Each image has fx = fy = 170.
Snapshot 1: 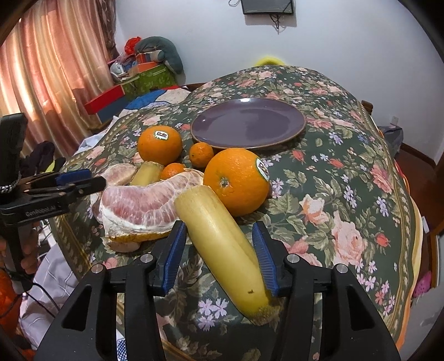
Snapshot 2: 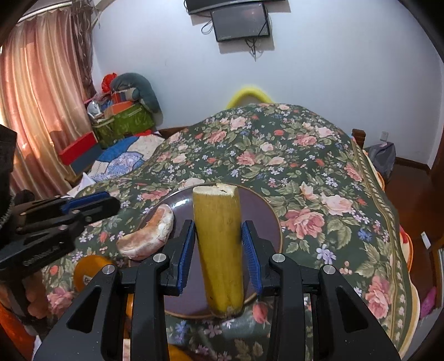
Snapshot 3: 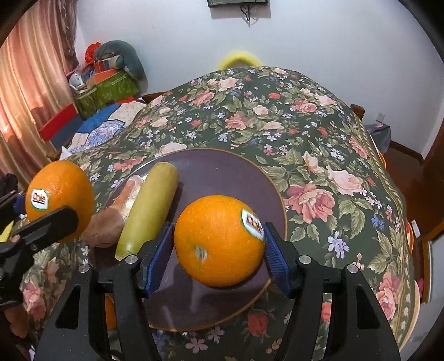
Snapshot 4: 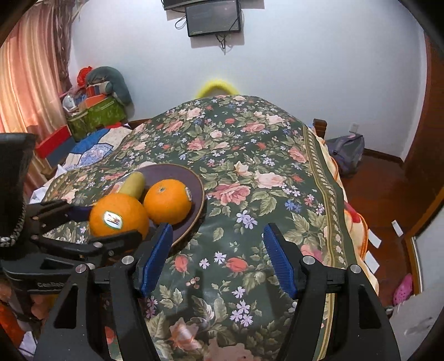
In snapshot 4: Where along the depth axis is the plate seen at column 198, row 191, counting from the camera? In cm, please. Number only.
24.2
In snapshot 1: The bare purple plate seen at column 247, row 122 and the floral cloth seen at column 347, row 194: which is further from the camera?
bare purple plate
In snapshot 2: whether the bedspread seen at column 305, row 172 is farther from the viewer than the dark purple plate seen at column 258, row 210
yes
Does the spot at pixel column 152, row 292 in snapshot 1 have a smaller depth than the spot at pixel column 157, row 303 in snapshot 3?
yes
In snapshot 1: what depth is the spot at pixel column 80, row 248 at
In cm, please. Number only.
15.4
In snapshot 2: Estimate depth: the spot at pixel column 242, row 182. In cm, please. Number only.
32.9
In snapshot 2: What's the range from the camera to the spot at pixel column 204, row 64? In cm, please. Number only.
114.2
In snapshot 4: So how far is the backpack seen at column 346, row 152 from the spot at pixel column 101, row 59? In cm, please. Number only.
239.4
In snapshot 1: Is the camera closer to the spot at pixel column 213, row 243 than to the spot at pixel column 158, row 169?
yes
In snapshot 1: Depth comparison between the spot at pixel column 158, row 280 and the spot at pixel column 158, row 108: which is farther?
spot at pixel column 158, row 108
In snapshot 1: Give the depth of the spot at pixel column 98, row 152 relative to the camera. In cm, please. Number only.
35.6
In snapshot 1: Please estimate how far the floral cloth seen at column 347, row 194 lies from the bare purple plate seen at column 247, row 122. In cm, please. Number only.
19.9
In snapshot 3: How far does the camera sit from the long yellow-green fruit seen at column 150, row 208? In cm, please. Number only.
14.1
